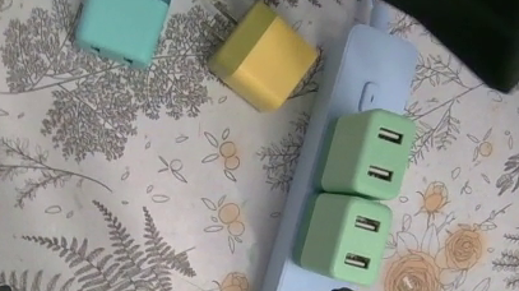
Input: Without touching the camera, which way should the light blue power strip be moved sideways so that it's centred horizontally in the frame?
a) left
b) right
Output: a)
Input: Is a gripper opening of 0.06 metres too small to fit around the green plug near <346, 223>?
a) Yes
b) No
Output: b)
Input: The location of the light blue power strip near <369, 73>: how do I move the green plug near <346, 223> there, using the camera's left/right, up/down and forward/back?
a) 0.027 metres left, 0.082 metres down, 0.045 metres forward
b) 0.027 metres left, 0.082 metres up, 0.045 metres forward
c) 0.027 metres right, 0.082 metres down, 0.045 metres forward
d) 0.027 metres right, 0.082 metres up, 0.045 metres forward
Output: d)
